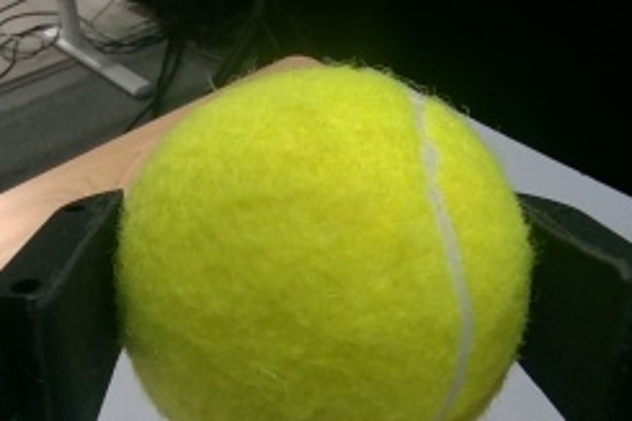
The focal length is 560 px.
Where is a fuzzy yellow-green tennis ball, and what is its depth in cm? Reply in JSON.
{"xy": [323, 256], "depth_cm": 7.6}
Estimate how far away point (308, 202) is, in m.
0.08
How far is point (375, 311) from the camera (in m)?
0.08
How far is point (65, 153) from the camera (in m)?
1.55
